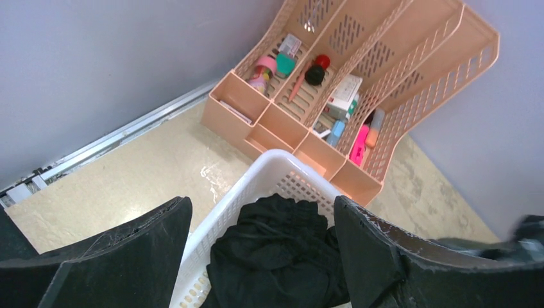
<question>What distance is the white basket at (278, 174) from the camera at?
1) 105 cm
2) 43 cm
3) 67 cm</question>
<answer>2) 43 cm</answer>
<question>how far ahead of the gripper tips is the cloth at (274, 267) along its axis
1) 5 cm
2) 3 cm</question>
<answer>1) 5 cm</answer>
<question>Left of the end effector or right of it, where's the white basket at (278, 174)?
1) right
2) left</question>
<answer>1) right</answer>
